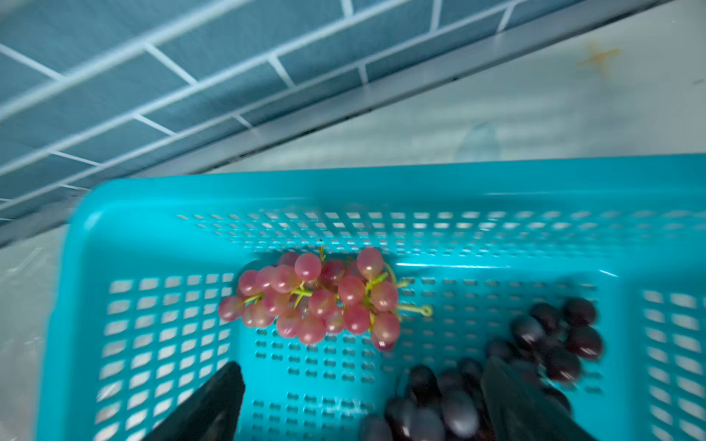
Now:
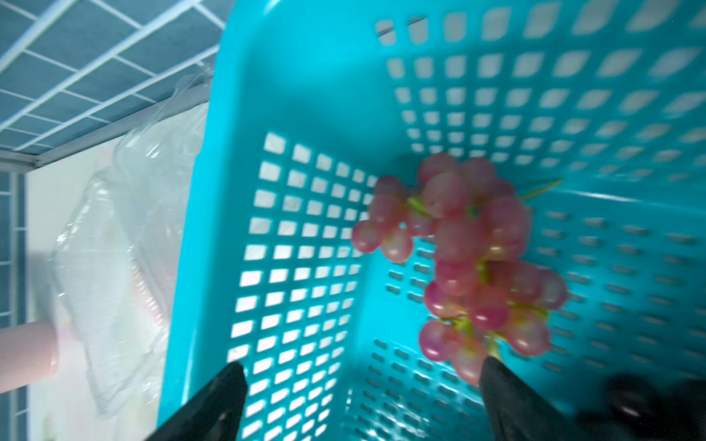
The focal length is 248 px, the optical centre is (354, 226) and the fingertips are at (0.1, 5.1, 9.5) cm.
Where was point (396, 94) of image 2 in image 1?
[216, 234]
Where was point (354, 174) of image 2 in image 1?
[207, 279]
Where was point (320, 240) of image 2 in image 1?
[180, 338]
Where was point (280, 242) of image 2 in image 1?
[137, 353]
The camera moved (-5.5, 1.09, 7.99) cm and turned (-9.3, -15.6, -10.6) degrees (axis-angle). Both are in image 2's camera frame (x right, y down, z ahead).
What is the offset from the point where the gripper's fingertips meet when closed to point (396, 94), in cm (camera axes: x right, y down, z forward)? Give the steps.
In image 1: (216, 234)
Lens distortion: small
With the camera's turn undone = (216, 234) rotated by (9.3, 15.6, 10.6) degrees = (297, 177)
Shift in x = 297 − 396 = -99 px
Pixels from centre = 297 − 354 = -57 px
Depth = (focal length × move right − pixels from centre × move ahead) / shift = (248 × (-5.5) − (-57) × 7.99) / (-99) = (-1364 − (-455.43)) / (-99) = -908.57 / (-99) = 9.2 cm
Right of the camera ≈ 1.5 cm
Down from the camera ≈ -4.5 cm
Offset = (right, down, depth) − fingertips = (1.5, -4.5, 9.2) − (0.1, 5.1, 9.5) = (1.4, -9.6, -0.3) cm
Between the fingers? no
